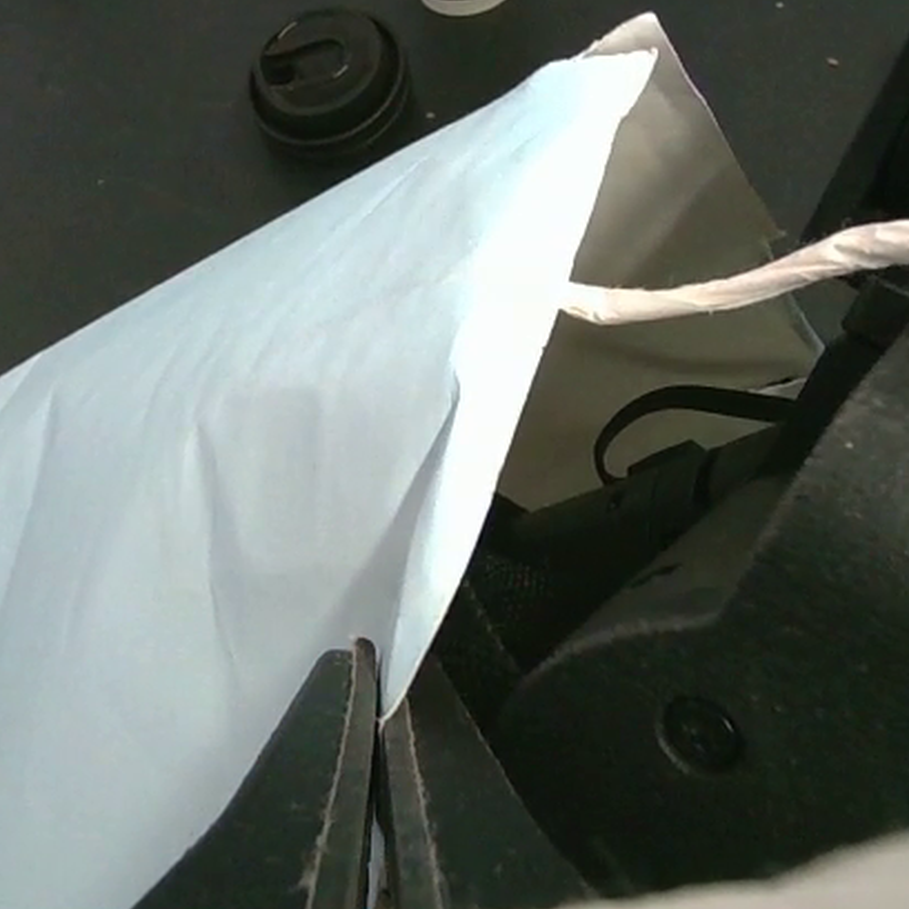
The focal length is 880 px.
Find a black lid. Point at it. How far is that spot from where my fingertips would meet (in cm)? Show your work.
Where the fingertips would meet: at (379, 698), depth ~ 9.6 cm
Black lid: at (330, 85), depth ~ 45.4 cm
Forward = object depth - fingertip depth = 45.4 - 9.6 = 35.8 cm
Right of the fingertips ~ -2.4 cm
Down from the fingertips ~ -19.5 cm
Distance = sqrt(forward**2 + right**2 + down**2) = sqrt(35.8**2 + (-2.4)**2 + (-19.5)**2) = 40.8 cm
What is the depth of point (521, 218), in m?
0.118
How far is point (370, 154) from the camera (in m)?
0.472
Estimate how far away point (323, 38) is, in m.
0.466
